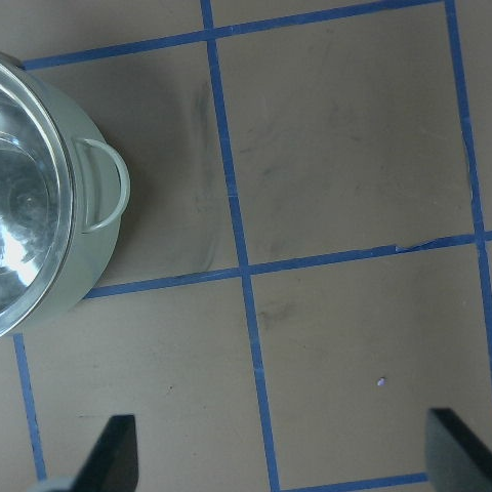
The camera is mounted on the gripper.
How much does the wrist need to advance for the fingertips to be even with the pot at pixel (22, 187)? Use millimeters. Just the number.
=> 282
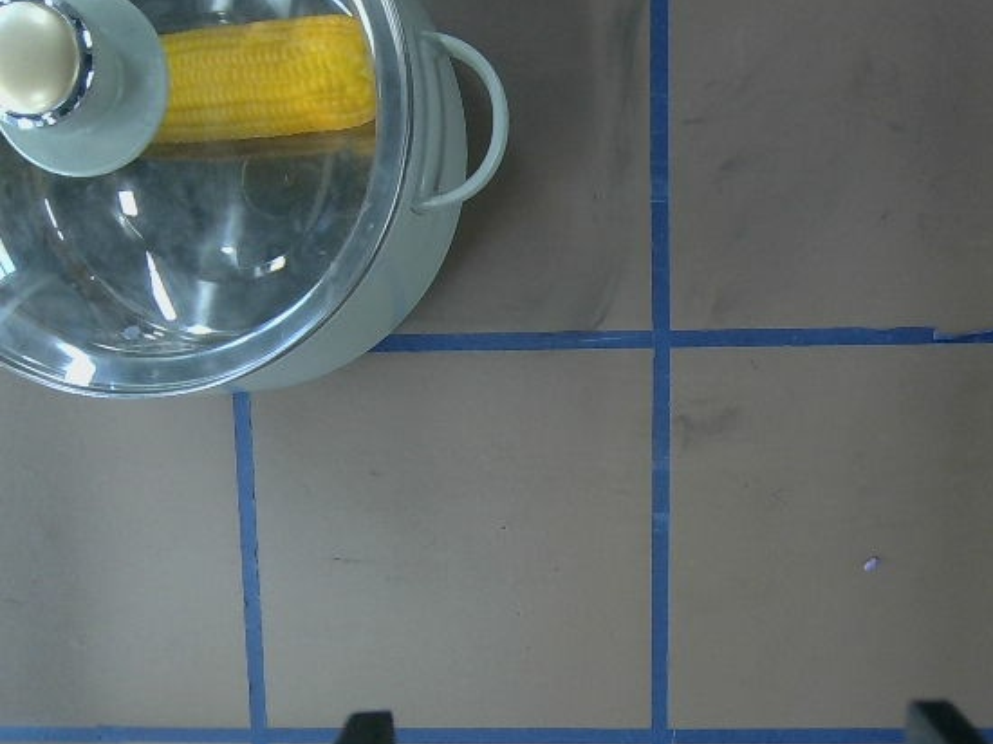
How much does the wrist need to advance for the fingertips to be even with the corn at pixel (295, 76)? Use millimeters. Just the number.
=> 229
